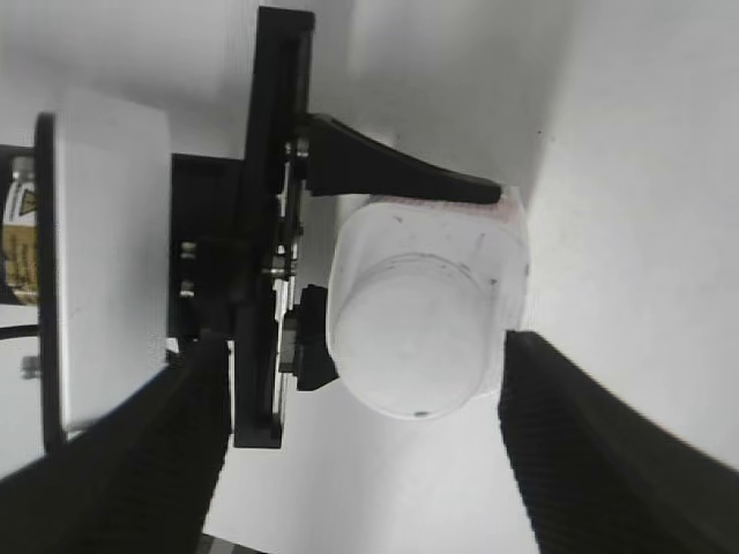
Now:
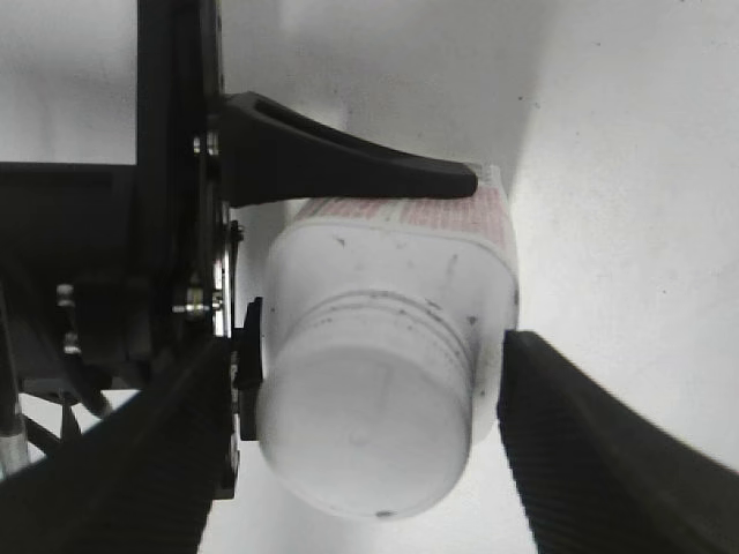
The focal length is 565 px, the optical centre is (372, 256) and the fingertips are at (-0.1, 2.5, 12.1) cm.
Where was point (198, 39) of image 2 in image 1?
[296, 68]
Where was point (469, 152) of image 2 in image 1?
[494, 175]
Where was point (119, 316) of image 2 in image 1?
[225, 269]
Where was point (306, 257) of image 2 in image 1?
[372, 230]
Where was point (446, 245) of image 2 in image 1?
[477, 226]
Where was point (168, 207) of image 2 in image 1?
[263, 193]
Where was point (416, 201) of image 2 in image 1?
[452, 202]
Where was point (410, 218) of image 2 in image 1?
[450, 209]
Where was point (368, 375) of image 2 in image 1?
[420, 302]
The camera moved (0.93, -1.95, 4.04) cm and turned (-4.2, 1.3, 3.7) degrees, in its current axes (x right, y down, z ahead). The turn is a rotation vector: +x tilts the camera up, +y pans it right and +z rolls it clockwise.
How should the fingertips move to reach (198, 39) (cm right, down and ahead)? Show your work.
Match in image 1: (296, 68)
Lens distortion: small
Without the rotation = (296, 68) rotated by (4.2, -1.3, -3.7) degrees = (267, 26)
Disparity in x = 267 − 198 = 69 px
Pixels from centre = 267 − 372 = -105 px
Depth = (focal length × move right − pixels from centre × move ahead) ÷ disparity = (565 × 0.93 − (-105) × 4.04) ÷ 69 = (525.45 − (-424.2)) ÷ 69 = 949.65 ÷ 69 = 13.8 cm
Right of the camera = (x − centre x) × depth ÷ focal length = (198 − 372) × 13.8 ÷ 565 = -4.2 cm
Down from the camera = (y − centre y) × depth ÷ focal length = (39 − 256) × 13.8 ÷ 565 = -5.3 cm
Offset = (right, down, depth) − fingertips = (-4.2, -5.3, 13.8) − (-0.1, 2.5, 12.1) = (-4.1, -7.8, 1.7) cm
Is that point where the fingertips would close? no
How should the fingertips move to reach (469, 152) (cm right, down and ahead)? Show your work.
Match in image 1: (494, 175)
Lens distortion: small
Without the rotation = (494, 175) rotated by (4.2, -1.3, -3.7) degrees = (475, 125)
Disparity in y = 125 − 152 = -27 px
Pixels from centre = 125 − 256 = -131 px
Depth = (focal length × move down − pixels from centre × move ahead) ÷ disparity = (565 × (-1.95) − (-131) × 4.04) ÷ (-27) = (-1101.75 − (-529.24)) ÷ (-27) = -572.51 ÷ (-27) = 21.2 cm
Right of the camera = (x − centre x) × depth ÷ focal length = (469 − 372) × 21.2 ÷ 565 = 3.6 cm
Down from the camera = (y − centre y) × depth ÷ focal length = (152 − 256) × 21.2 ÷ 565 = -3.9 cm
Offset = (right, down, depth) − fingertips = (3.6, -3.9, 21.2) − (-0.1, 2.5, 12.1) = (3.7, -6.4, 9.1) cm
Is that point where the fingertips would close? no
